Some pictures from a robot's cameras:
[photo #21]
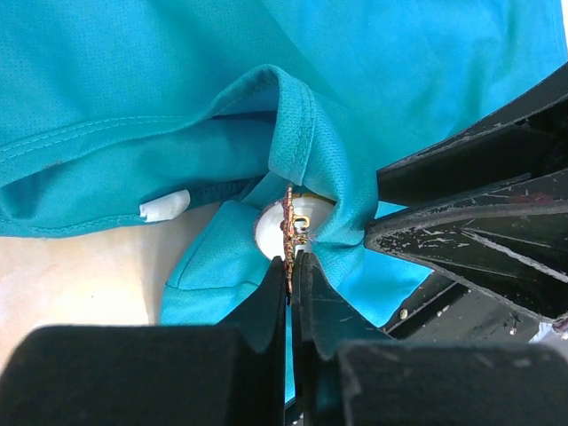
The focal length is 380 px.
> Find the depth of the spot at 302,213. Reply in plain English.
0.154 m from the camera.
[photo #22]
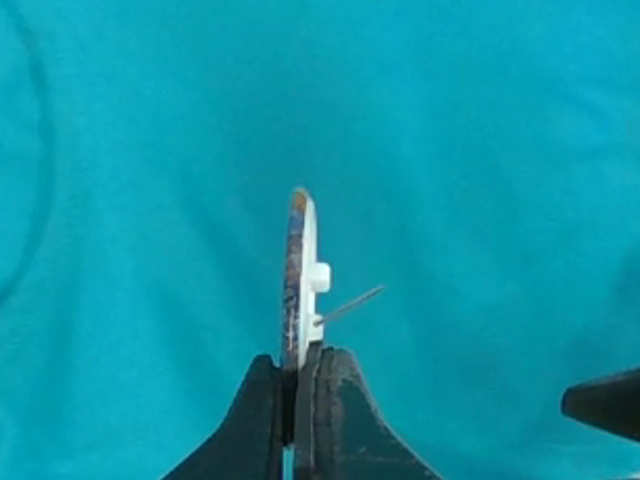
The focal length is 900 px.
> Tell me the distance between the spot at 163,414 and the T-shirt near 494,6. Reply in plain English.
Looks like 0.230 m.
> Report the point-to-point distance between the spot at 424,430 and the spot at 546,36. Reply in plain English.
Somewhere around 0.189 m.
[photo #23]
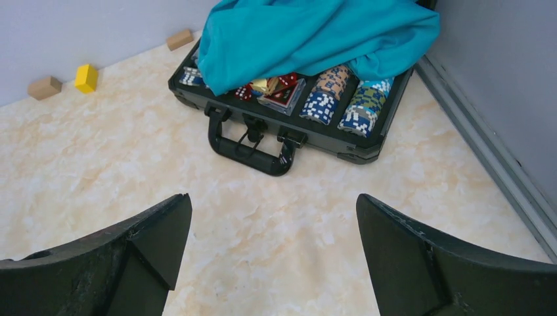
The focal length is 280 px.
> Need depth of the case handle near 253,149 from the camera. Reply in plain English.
Around 0.389 m.
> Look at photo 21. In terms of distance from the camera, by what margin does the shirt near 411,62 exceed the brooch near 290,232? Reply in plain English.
Estimated 0.154 m.
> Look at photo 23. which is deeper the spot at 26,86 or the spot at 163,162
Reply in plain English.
The spot at 26,86, it's more distant.
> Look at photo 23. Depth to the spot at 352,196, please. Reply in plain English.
0.362 m.
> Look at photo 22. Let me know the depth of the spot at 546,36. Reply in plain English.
Estimated at 0.417 m.
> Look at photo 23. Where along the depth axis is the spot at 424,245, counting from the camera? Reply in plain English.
Estimated at 0.082 m.
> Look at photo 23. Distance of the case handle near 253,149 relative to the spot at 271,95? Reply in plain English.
It comes to 0.078 m.
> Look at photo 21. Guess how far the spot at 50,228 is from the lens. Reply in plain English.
0.175 m, roughly.
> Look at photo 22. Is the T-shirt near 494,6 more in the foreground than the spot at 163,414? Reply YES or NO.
NO
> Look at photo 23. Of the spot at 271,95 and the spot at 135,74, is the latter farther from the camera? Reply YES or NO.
YES
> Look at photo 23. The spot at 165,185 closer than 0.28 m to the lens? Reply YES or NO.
NO
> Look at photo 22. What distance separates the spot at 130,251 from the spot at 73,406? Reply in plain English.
roughly 0.055 m
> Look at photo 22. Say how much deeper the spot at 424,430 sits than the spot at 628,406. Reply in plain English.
It's 0.057 m farther away.
